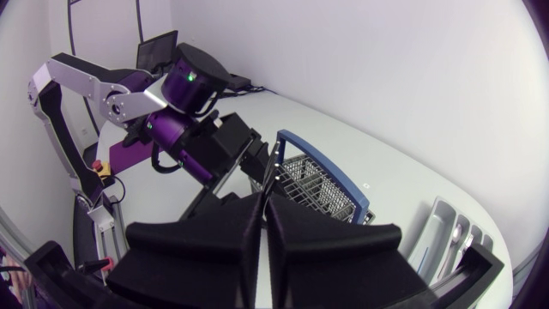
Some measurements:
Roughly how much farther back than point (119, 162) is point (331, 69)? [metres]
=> Depth-wise, point (331, 69) exceeds point (119, 162) by 0.130 m.
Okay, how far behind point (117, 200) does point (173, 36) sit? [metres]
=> Point (173, 36) sits deeper in the scene than point (117, 200), by 0.321 m.
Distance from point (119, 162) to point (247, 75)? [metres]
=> The distance of point (247, 75) from point (119, 162) is about 0.933 m.
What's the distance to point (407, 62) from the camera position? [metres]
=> As far as I can tell, point (407, 62) is 0.481 m from the camera.
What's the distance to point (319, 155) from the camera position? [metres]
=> The camera sees point (319, 155) at a depth of 0.280 m.
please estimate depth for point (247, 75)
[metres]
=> Point (247, 75) lies at roughly 1.233 m from the camera.
